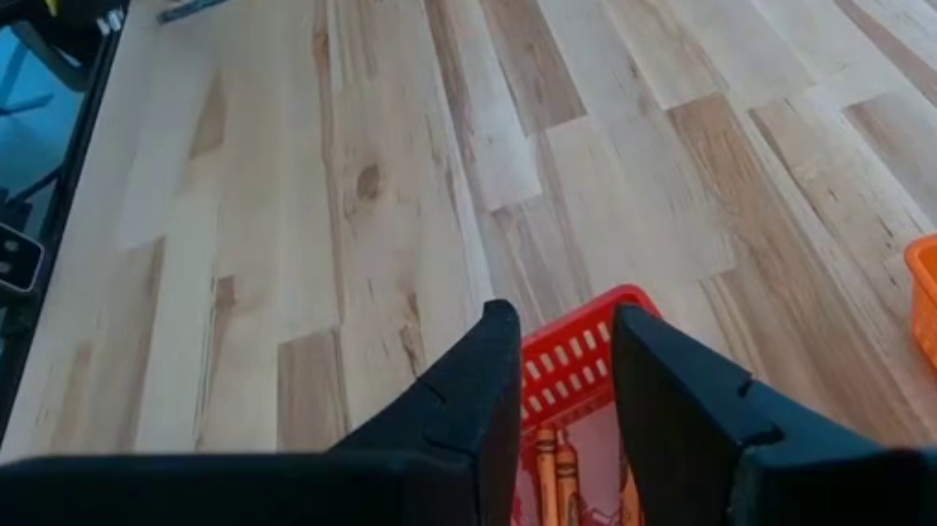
Question: Find: distance between gripper tips and the orange crayon located at [548, 490]. I need it in millimeters. Tell me briefly.
Answer: That's about 180 millimeters.

Question: How far is the red basket located at [569, 399] beyond where the jaws currently end, along the gripper axis, in millimeters? Tell me briefly.
Answer: It's 134 millimeters.

Question: The orange-red crayon located at [565, 456] is how far from the camera, in millimeters? Tell me briefly.
Answer: The camera is 268 millimeters from the orange-red crayon located at [565, 456].

Question: The orange-red crayon located at [565, 456]: how far above or below the gripper axis, as the wrist camera sees it, in millimeters? Tell me briefly.
Answer: Roughly 136 millimeters down.

